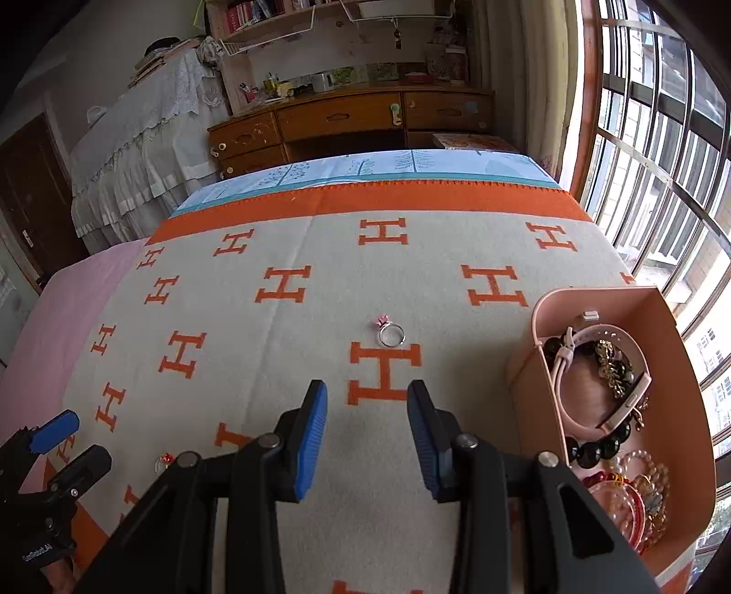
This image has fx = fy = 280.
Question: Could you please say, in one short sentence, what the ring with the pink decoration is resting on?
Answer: The ring is resting on the cream cloth with the orange H pattern.

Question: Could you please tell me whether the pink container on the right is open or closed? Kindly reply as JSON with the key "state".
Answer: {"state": "open"}

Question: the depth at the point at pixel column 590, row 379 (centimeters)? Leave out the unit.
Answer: 13.6

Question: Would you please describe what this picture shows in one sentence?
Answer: A gripper's dark fingers reach over a surface covered with a cream and orange patterned cloth, where a ring lies near a pink container of jewellery, with a wooden desk and a barred window beyond.

